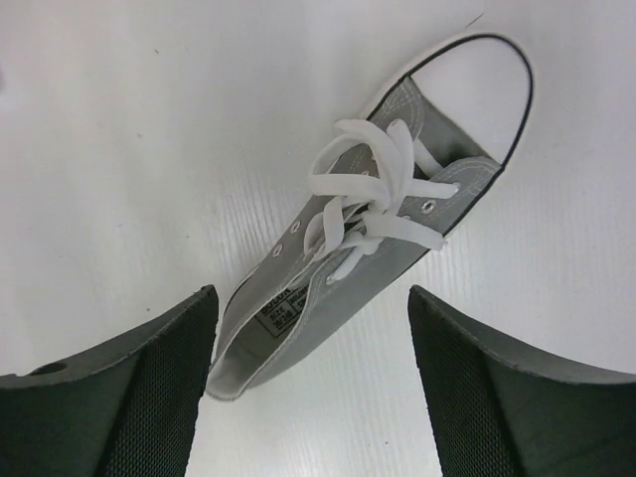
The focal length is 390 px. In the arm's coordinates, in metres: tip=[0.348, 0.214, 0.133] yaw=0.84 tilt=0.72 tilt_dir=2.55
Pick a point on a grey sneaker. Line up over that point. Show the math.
Grey sneaker: at (409, 168)
Going straight down, the gripper lands at: (323, 267)
Error right in the picture ≈ 0.042 m
Error up in the picture ≈ 0.049 m
Picture right, in the arm's axes = (cos(yaw), sin(yaw)) = (cos(0.84), sin(0.84)) = (0.667, 0.745)
Picture up, in the arm's axes = (-sin(yaw), cos(yaw)) = (-0.745, 0.667)
Move = error right * picture right + error up * picture up = 0.042 * (0.667, 0.745) + 0.049 * (-0.745, 0.667) = (-0.008, 0.064) m
Target = tip + move = (0.348, 0.214) + (-0.008, 0.064) = (0.340, 0.278) m
Length of the move = sqrt((-0.008)^2 + 0.064^2) = 0.064 m
Lined up already (within 0.02 m)? 0.064 >= 0.02, so no
